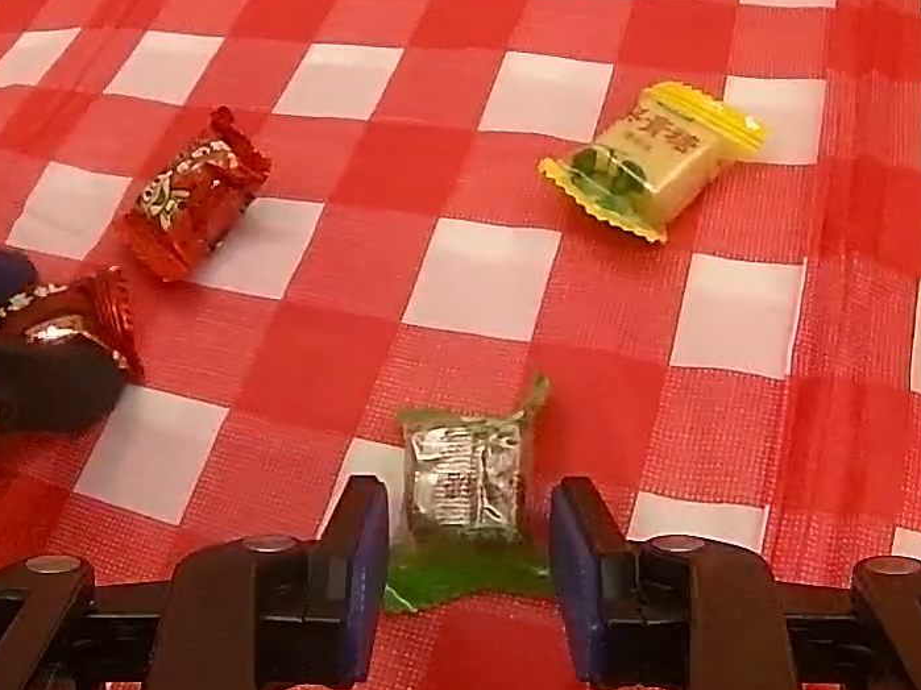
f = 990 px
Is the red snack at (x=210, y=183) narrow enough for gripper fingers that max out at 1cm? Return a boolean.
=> False
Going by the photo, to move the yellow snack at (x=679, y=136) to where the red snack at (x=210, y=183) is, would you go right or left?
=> left
